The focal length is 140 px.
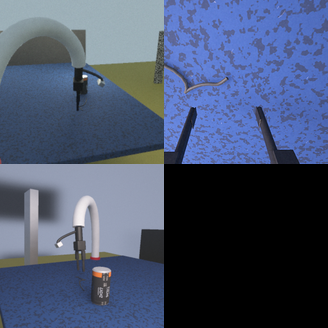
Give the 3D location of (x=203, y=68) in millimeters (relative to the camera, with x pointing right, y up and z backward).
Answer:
(-57, 17, -177)

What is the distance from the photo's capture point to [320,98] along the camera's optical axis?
0.190m

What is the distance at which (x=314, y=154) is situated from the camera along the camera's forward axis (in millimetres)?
245

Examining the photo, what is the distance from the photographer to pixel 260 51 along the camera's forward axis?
0.163 meters

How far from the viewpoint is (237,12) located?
0.474 ft

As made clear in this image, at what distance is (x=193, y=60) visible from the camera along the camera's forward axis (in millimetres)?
172

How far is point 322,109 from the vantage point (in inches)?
7.83

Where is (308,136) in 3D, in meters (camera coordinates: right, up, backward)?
(0.098, -0.086, -0.225)

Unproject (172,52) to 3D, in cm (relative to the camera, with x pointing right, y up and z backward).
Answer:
(-9.4, 3.9, -16.8)

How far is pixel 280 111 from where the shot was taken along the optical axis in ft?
0.670

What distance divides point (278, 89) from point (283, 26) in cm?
7.6

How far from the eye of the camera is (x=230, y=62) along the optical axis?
0.172 m

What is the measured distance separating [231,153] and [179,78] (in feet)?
0.578

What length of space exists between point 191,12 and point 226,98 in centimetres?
11.6

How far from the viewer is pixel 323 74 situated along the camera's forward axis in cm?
17.4
